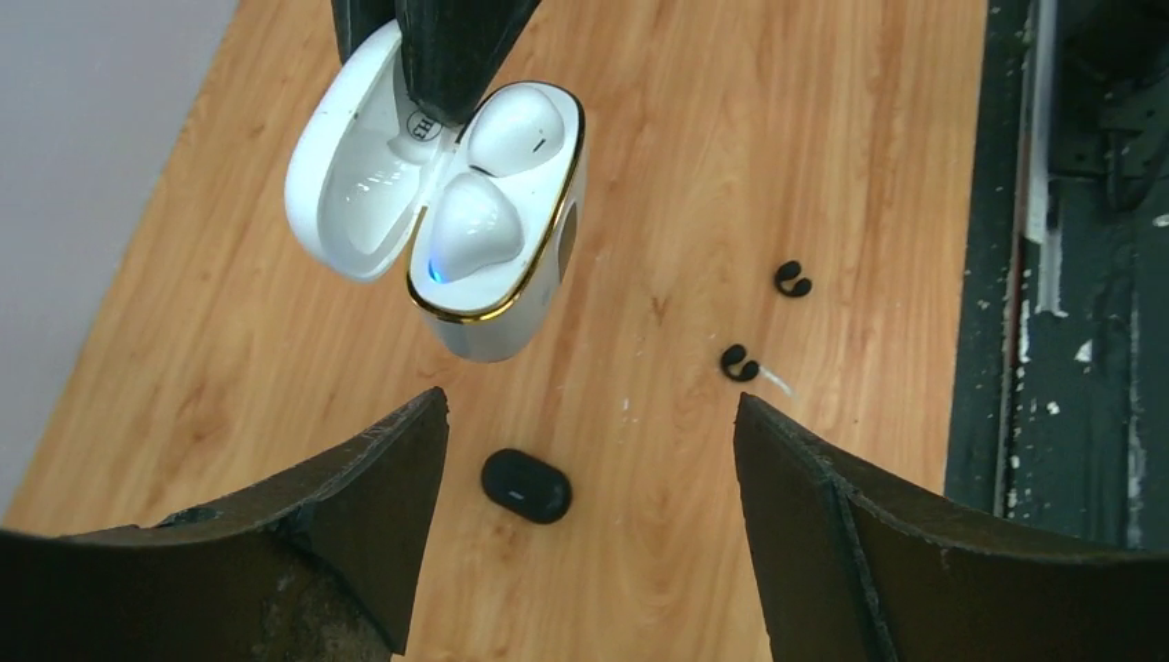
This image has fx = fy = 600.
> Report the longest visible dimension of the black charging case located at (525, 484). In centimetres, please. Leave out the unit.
7
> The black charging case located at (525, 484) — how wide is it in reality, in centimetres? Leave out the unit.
4
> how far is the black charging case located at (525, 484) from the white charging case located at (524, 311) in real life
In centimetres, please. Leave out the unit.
32
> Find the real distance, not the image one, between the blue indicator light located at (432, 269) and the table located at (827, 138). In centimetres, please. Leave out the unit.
44
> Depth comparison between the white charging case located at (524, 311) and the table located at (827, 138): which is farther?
table
